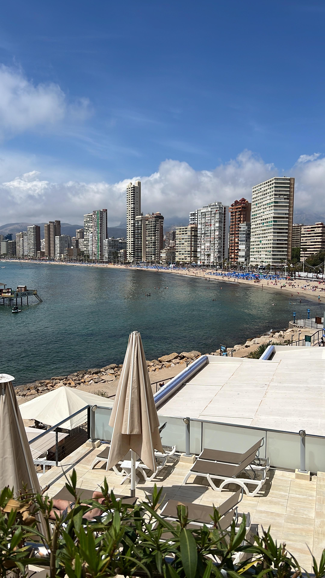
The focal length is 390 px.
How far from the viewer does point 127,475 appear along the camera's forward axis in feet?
19.4

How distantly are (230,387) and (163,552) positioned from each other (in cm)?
828

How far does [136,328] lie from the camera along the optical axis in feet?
126

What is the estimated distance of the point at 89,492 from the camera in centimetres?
476

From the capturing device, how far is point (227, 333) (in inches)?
1487

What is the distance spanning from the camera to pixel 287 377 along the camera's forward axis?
33.2ft

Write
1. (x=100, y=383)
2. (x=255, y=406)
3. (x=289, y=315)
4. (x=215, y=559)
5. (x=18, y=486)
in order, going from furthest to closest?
(x=289, y=315)
(x=100, y=383)
(x=255, y=406)
(x=18, y=486)
(x=215, y=559)

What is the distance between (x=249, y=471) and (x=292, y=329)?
33.5 metres

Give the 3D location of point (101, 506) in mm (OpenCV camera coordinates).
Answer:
(-327, 1157, 2055)

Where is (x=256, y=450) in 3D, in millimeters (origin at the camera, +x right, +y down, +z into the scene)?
(1376, 2364, 5645)

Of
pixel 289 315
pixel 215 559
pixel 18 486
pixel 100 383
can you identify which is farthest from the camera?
pixel 289 315

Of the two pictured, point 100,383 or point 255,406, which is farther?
point 100,383

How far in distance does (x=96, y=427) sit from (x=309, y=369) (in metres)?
6.39

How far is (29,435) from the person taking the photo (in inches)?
430

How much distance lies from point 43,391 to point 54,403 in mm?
8771

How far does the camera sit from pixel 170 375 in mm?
22172

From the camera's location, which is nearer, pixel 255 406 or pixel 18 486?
pixel 18 486

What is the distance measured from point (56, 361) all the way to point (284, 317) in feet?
102

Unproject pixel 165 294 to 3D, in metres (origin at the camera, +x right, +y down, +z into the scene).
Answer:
(0.50, 0.96, 73.19)

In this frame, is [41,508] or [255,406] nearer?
[41,508]

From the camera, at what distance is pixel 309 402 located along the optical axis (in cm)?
836

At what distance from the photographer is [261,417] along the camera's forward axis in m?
7.80

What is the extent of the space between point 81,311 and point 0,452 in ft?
154
